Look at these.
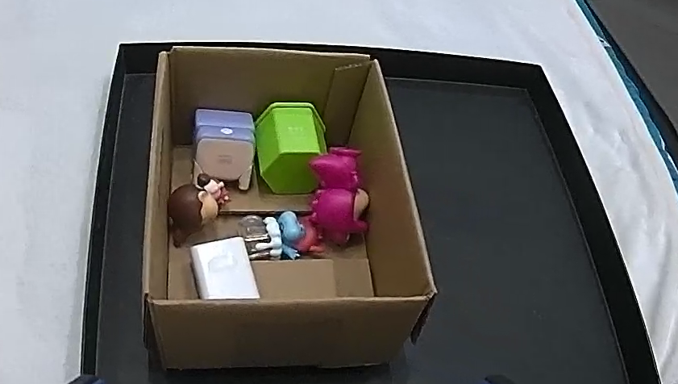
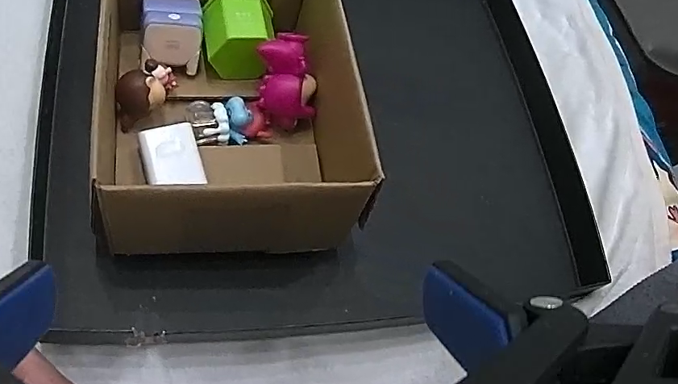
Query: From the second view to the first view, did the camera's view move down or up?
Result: up
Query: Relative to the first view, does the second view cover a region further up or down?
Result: down
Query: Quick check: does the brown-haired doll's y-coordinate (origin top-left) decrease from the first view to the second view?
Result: yes
